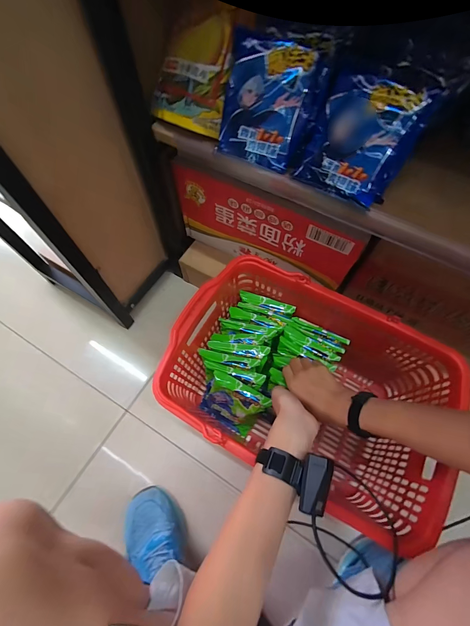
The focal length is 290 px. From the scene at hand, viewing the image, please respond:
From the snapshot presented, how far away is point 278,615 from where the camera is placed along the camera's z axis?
0.509 metres

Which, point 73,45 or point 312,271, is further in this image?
point 312,271

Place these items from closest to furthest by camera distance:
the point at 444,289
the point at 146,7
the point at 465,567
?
the point at 465,567, the point at 146,7, the point at 444,289

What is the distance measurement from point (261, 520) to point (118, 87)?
0.616 meters

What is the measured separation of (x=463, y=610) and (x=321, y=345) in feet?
1.362

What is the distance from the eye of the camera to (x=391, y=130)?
0.360 m

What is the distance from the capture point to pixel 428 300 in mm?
579

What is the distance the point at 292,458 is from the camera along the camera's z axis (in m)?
0.395

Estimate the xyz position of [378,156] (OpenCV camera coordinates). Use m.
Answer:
(0.186, -0.204, 0.372)

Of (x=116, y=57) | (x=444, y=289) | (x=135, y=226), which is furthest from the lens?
(x=135, y=226)

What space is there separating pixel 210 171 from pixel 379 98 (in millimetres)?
292

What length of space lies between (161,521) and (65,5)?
32.08 inches

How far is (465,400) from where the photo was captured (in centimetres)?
47.7

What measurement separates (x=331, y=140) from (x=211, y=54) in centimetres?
21.1

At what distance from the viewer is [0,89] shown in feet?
1.061

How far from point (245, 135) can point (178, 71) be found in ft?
0.469

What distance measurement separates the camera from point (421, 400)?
1.846ft

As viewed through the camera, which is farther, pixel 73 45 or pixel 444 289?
pixel 444 289

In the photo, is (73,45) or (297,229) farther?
(297,229)

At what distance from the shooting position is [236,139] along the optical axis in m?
0.426

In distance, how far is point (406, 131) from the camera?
35.5cm

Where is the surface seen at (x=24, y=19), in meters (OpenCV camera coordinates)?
(-0.244, -0.341, 0.332)

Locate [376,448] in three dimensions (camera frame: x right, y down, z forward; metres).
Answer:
(0.308, 0.296, 0.623)
